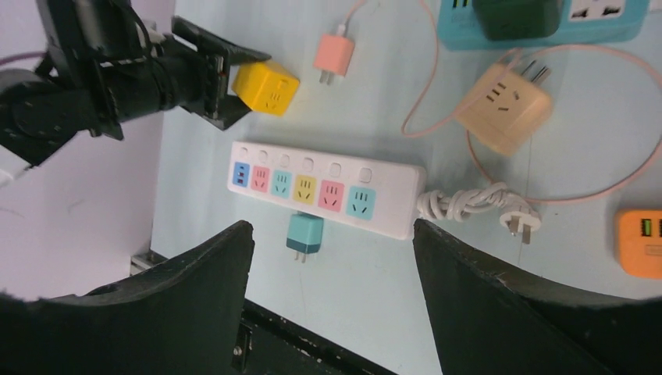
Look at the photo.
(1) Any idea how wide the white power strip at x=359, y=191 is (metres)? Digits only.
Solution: 0.075
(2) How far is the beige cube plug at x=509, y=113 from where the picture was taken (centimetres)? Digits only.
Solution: 26.7
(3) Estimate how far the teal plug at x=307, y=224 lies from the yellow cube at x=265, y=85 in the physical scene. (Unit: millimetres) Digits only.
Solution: 188
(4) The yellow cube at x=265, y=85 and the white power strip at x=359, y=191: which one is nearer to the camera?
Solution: white power strip
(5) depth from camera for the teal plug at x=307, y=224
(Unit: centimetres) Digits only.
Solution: 42.8
